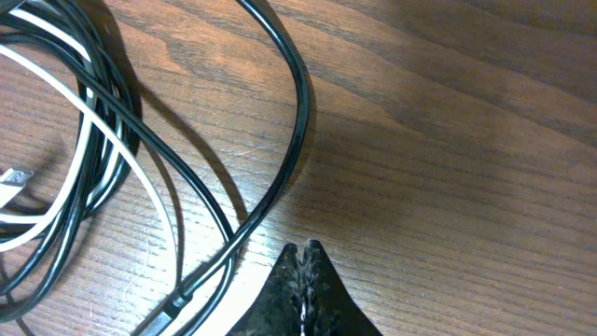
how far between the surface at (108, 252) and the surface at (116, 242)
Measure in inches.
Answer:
0.2
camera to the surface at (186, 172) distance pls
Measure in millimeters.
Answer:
117
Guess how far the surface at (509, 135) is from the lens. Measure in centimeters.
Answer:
11.7
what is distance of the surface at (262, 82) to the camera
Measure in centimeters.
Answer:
12.4
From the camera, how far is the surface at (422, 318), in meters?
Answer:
0.122
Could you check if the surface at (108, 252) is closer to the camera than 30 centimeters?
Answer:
yes
